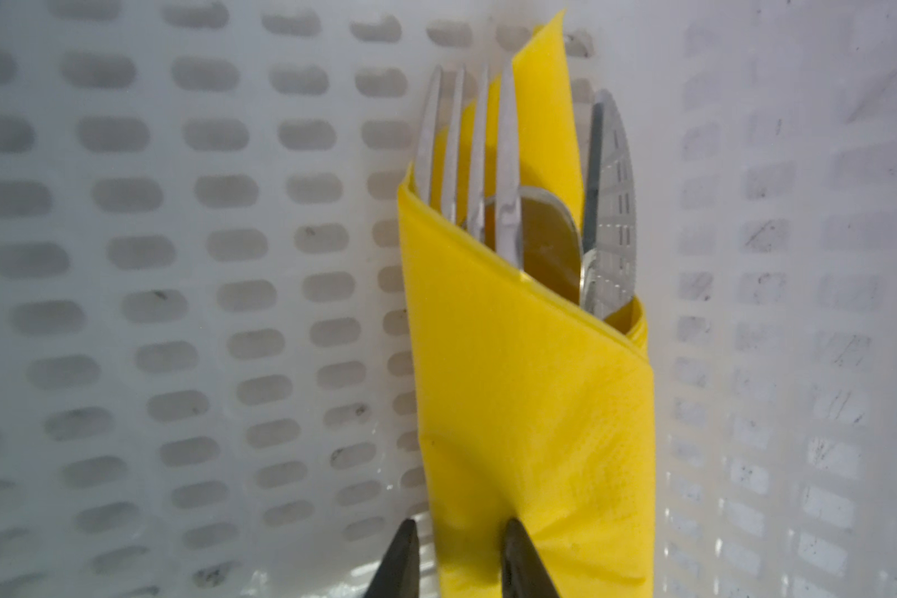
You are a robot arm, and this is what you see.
**Lateral offset, tool tip to the white perforated plastic basket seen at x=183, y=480?
(A) left 2.4 inches (B) right 2.4 inches**
A

**distance camera the white perforated plastic basket
(A) 5.1 inches (B) 3.2 inches (C) 2.1 inches (D) 1.3 inches**
B

**Along the gripper frame's vertical axis, how far is the white perforated plastic basket from where the gripper points?
(A) up 0.9 inches (B) down 0.9 inches**
A

